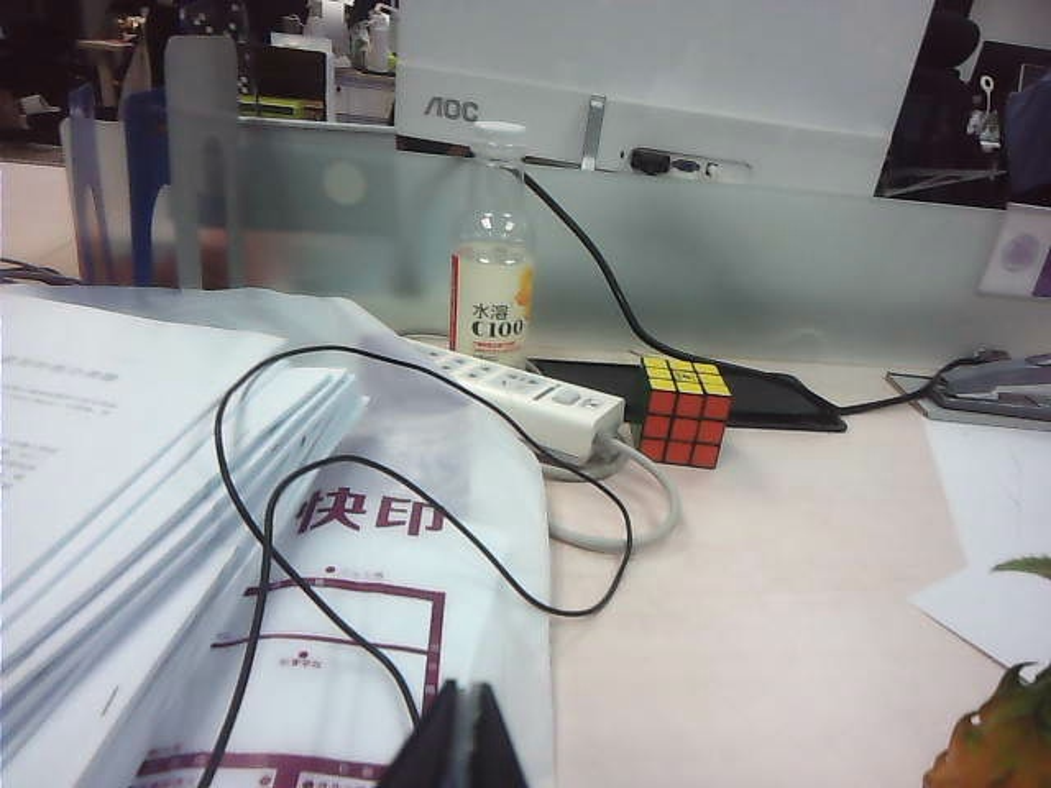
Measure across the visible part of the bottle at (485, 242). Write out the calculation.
Actual size ≈ 5.7 cm
Endpoints: (458, 241), (533, 246)
Size in pixels = √((533 - 458)² + (246 - 241)²) = 75 px
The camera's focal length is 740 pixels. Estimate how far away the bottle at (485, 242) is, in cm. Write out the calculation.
Distance from the camera = focal length × actual size / size in pixels = 740 × 5.7 / 75 = 56.2 cm
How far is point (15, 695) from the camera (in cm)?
21.2
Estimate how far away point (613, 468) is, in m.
0.510
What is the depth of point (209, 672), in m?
0.283
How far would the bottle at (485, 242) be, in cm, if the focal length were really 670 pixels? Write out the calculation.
Distance from the camera = focal length × actual size / size in pixels = 670 × 5.7 / 75 = 50.9 cm
